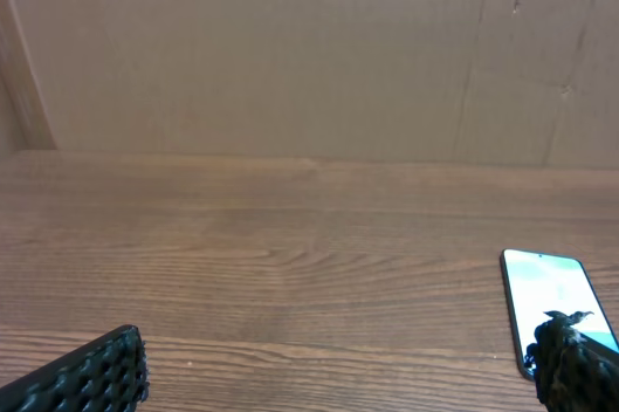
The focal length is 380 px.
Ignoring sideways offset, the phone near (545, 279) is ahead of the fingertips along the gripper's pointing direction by 22.3 cm.
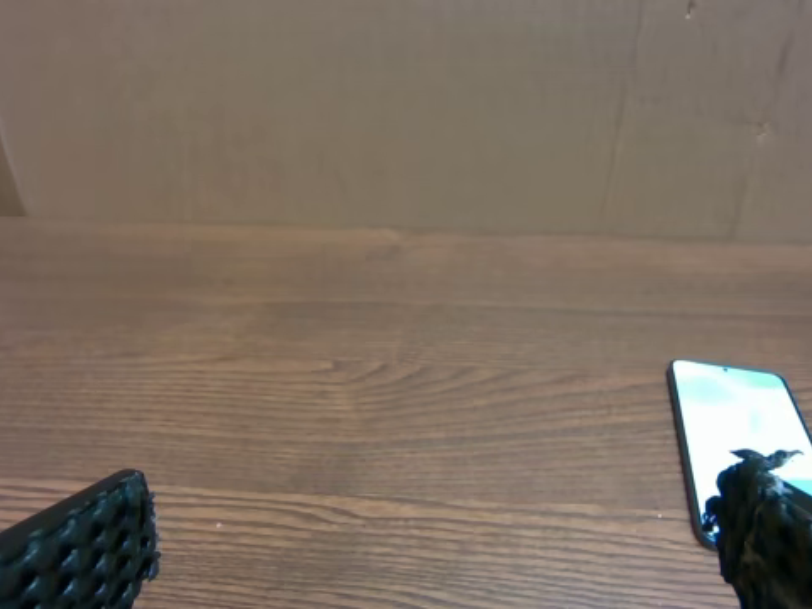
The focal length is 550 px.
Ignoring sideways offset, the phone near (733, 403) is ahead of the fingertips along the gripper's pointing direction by 22.3 cm.
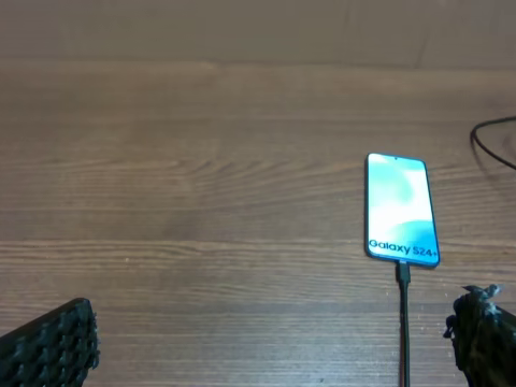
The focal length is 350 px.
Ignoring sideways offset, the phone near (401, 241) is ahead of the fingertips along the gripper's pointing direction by 24.1 cm.
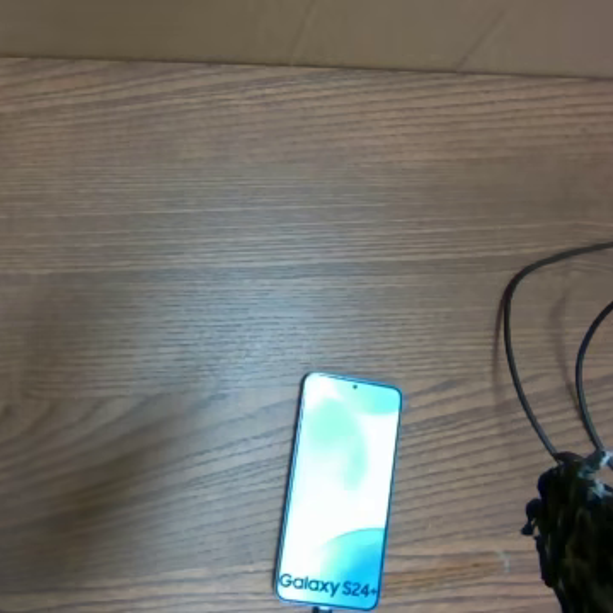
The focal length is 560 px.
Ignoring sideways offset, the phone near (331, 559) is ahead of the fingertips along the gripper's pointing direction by 19.7 cm.
